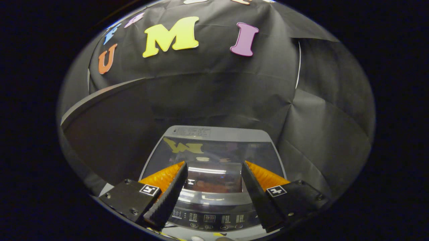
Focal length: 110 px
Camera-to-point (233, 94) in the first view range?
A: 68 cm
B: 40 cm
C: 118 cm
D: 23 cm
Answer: A: 68 cm
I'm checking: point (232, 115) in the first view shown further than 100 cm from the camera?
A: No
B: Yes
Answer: A: No
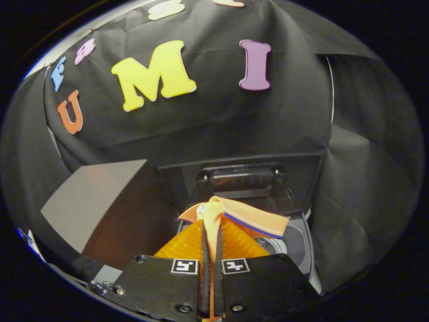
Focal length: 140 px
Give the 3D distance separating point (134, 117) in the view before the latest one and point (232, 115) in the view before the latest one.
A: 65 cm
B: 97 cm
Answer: A: 65 cm
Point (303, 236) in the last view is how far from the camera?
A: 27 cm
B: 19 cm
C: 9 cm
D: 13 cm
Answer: A: 27 cm
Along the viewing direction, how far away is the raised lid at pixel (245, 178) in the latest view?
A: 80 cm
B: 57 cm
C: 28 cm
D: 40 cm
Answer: C: 28 cm
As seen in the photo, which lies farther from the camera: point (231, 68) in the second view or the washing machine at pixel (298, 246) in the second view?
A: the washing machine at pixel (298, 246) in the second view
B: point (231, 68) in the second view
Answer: B: point (231, 68) in the second view
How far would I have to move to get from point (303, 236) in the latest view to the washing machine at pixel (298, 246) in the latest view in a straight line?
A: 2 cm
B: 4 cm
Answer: B: 4 cm
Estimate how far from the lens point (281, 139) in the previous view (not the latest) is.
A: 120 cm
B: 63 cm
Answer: B: 63 cm
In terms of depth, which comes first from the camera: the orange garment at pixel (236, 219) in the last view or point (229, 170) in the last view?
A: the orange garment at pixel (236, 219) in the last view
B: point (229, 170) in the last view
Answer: A: the orange garment at pixel (236, 219) in the last view
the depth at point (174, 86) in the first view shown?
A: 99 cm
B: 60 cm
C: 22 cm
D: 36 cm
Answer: B: 60 cm
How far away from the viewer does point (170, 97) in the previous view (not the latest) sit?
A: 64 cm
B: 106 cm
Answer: A: 64 cm
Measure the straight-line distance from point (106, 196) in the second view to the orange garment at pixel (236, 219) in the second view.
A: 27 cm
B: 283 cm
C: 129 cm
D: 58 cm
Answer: A: 27 cm
